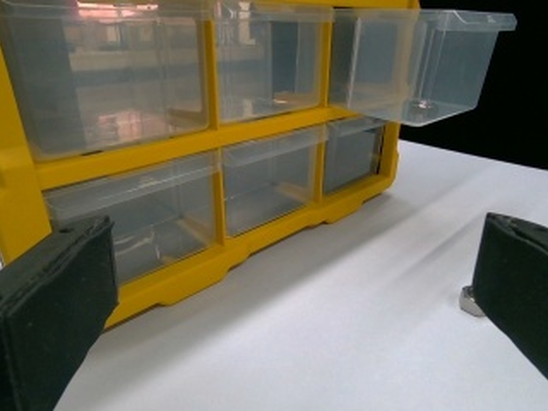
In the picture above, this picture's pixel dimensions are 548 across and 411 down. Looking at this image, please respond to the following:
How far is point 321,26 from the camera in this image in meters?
0.310

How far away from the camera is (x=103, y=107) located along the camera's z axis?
206mm

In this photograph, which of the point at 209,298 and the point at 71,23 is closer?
the point at 71,23

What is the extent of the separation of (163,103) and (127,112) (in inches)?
0.98

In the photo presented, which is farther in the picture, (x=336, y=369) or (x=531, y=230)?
(x=336, y=369)

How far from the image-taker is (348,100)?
12.82 inches

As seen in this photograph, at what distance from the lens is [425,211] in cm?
42.3

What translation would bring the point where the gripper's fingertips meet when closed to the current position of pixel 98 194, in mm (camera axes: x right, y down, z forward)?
(-105, -14, 96)

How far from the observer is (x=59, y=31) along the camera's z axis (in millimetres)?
178

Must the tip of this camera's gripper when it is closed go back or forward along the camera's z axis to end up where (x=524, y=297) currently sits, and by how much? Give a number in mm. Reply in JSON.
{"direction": "back", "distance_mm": 38}

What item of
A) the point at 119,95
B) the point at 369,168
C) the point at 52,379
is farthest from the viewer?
the point at 369,168

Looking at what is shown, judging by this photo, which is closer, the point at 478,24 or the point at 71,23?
the point at 71,23

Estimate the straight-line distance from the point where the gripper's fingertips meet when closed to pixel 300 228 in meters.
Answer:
0.249

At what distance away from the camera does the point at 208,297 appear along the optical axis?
0.283m

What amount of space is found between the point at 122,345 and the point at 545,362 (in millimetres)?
231

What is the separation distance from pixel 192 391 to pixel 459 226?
0.311 m

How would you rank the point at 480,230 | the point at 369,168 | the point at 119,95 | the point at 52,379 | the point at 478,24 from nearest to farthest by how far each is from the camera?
the point at 52,379 < the point at 119,95 < the point at 478,24 < the point at 480,230 < the point at 369,168

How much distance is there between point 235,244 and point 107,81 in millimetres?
159

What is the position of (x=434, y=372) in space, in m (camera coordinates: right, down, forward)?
(0.094, 0.099, 0.224)

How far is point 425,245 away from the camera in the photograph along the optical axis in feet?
1.172

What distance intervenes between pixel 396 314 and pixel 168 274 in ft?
0.545

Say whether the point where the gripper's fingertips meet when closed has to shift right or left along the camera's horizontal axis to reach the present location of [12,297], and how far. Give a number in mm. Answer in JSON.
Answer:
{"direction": "left", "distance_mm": 46}

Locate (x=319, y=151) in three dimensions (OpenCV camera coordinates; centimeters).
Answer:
(4.3, -5.1, 35.7)

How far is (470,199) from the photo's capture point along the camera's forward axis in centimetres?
45.4

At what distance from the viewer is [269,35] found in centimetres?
27.8

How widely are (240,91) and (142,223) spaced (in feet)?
0.391

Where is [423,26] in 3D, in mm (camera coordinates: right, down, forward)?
(104, -125, 263)
